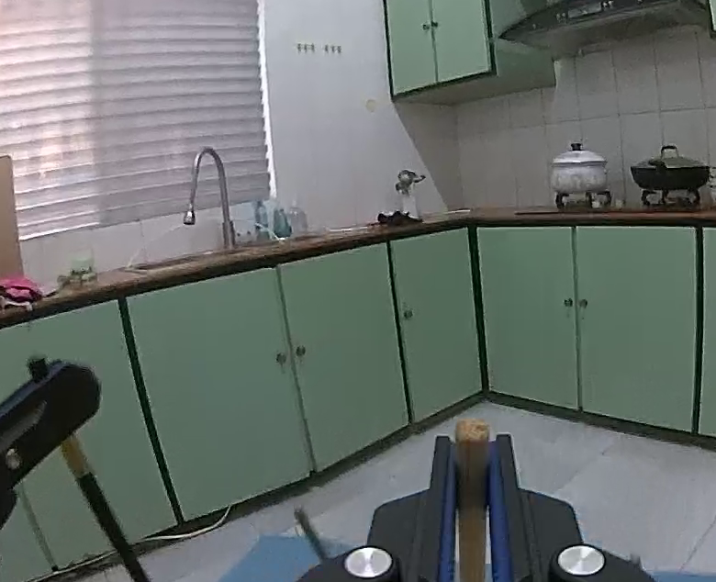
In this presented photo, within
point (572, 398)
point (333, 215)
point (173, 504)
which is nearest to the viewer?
point (173, 504)

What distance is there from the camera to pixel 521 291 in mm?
2110

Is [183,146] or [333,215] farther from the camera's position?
[333,215]

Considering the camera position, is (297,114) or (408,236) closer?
(408,236)

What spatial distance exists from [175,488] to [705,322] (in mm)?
1714

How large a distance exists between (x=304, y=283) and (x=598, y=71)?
1.590 m

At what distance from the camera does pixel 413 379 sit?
2109 mm

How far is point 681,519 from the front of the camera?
1267mm

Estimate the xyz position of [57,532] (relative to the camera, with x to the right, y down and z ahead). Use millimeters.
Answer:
(-904, 667, 1356)

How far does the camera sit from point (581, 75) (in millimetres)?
2273

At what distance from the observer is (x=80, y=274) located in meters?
1.741

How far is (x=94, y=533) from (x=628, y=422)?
1.834 meters

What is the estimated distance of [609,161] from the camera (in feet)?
7.387

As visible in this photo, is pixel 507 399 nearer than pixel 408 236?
No

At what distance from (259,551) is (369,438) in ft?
4.378

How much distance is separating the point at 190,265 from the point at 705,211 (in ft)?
5.252

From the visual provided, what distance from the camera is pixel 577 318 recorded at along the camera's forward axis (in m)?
1.929

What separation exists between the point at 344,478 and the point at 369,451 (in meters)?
0.211

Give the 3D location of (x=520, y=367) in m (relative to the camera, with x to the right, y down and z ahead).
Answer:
(0.654, 0.311, 2.198)

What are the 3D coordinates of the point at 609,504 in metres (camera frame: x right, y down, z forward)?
(0.710, 0.625, 1.432)

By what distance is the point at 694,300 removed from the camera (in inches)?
60.54

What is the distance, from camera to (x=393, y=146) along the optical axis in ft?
8.812

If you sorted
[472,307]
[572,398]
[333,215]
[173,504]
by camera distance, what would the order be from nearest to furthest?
[173,504]
[572,398]
[472,307]
[333,215]
